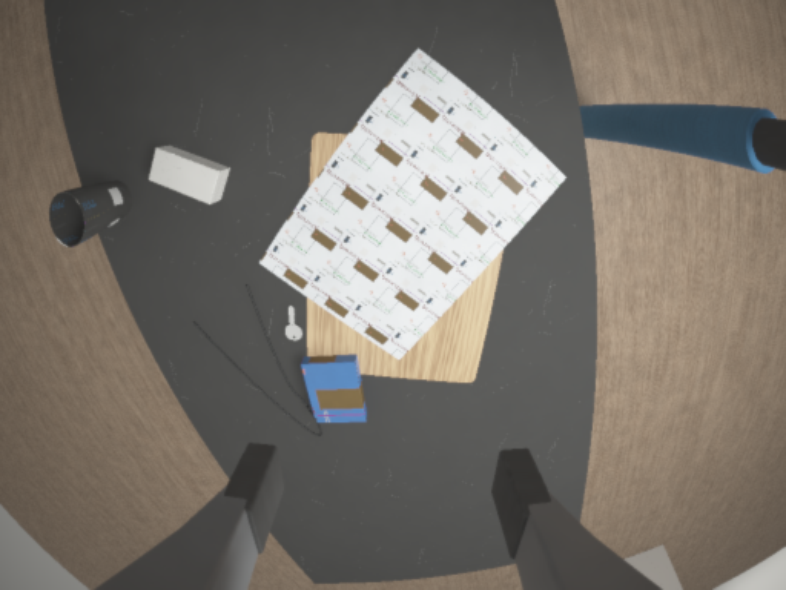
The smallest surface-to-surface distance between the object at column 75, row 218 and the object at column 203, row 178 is 5 centimeters.
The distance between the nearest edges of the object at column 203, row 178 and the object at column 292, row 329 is 15 centimeters.
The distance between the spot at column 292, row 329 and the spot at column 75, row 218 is 31 centimeters.
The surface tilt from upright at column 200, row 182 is 90°.
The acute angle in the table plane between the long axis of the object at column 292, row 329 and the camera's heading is 2°.
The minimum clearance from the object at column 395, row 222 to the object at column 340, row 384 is 3 centimeters.
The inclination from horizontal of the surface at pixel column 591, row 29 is 0°.
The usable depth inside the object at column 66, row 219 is 10 centimeters.
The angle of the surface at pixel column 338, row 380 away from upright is 90°.
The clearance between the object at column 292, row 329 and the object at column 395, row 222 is 2 centimeters.
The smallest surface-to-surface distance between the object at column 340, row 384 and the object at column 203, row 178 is 22 centimeters.
